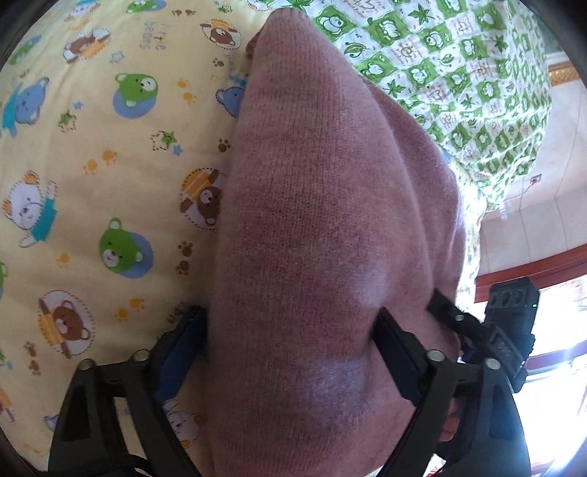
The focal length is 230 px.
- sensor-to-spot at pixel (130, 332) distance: 8.4 centimeters
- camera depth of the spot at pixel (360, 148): 9.4 centimeters
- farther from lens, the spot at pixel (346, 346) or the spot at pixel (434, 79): the spot at pixel (434, 79)
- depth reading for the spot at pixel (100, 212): 7.5 centimeters
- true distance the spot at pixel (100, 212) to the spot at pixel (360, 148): 12.2 centimeters
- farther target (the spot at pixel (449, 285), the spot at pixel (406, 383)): the spot at pixel (449, 285)
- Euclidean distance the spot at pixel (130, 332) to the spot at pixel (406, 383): 12.5 centimeters
